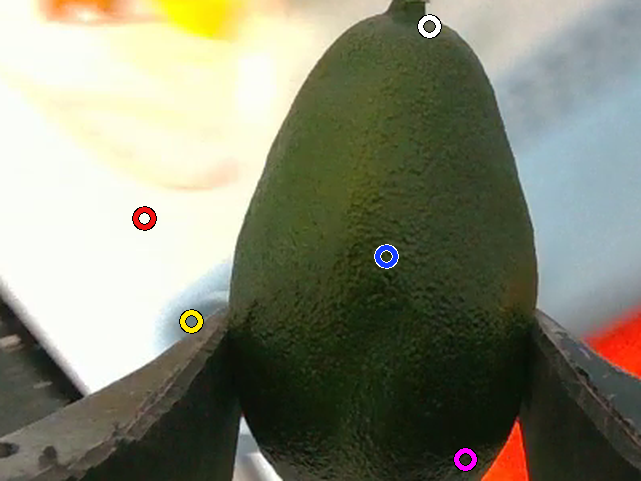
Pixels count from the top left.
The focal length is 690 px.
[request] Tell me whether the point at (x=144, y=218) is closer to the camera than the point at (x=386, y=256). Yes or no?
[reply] No.
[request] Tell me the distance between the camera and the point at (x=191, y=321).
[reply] The point at (x=191, y=321) is at a depth of 36.0cm.
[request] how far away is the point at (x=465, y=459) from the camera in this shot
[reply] The camera sees the point at (x=465, y=459) at a depth of 11.8cm.
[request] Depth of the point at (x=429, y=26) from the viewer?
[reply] In camera coordinates, the point at (x=429, y=26) has a depth of 12.1cm.
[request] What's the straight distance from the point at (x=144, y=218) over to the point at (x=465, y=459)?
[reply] Between the point at (x=144, y=218) and the point at (x=465, y=459), the distance is 28.7cm.
